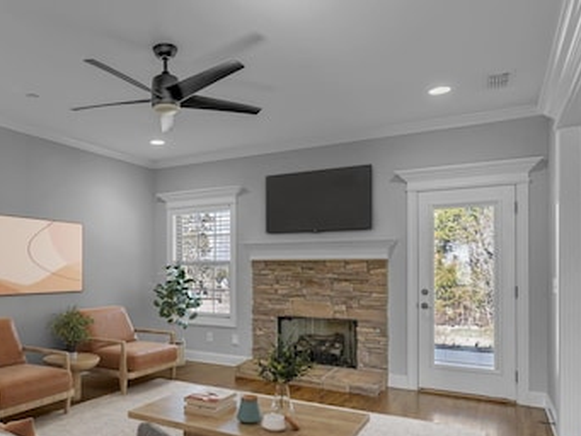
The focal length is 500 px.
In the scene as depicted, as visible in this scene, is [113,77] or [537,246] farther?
[537,246]

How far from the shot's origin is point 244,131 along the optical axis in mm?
5685

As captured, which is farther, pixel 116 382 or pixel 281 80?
pixel 116 382

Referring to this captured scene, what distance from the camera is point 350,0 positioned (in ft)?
10.1

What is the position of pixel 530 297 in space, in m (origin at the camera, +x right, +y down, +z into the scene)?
(2.14, 0.76, 5.12)

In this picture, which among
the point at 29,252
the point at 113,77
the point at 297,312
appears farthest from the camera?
the point at 297,312

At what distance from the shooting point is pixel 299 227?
5978 mm

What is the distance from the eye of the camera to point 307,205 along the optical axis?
5.98m

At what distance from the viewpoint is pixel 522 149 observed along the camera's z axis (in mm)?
5282

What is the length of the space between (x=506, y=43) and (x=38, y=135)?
4.24 meters

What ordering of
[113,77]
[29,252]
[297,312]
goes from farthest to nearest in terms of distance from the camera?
[297,312]
[29,252]
[113,77]

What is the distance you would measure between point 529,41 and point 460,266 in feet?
7.38

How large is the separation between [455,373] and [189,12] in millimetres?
4196

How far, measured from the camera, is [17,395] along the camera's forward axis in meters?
3.44

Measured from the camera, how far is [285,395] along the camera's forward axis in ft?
10.7

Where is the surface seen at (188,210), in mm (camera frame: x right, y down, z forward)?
(-1404, -97, 6740)

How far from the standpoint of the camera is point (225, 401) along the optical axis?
9.89ft

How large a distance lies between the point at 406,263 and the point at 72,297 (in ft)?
12.0

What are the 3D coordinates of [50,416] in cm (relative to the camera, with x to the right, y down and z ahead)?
(-203, 168, 384)

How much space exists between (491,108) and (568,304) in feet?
6.58

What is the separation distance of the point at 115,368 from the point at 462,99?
410cm

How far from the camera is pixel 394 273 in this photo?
5.64 m

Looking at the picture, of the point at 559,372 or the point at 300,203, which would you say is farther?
the point at 300,203
